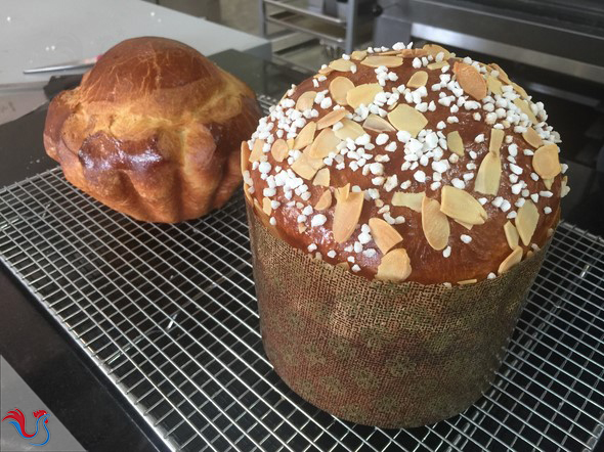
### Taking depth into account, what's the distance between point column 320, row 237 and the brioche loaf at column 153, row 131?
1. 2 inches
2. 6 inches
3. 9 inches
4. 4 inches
3

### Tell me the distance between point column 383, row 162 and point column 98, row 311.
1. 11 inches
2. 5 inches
1

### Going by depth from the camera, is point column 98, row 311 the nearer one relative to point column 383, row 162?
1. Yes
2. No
2

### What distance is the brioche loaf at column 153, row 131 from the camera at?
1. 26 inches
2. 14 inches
1

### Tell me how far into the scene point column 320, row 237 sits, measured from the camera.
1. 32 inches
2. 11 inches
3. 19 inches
3

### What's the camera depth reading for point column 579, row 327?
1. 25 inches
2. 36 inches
1

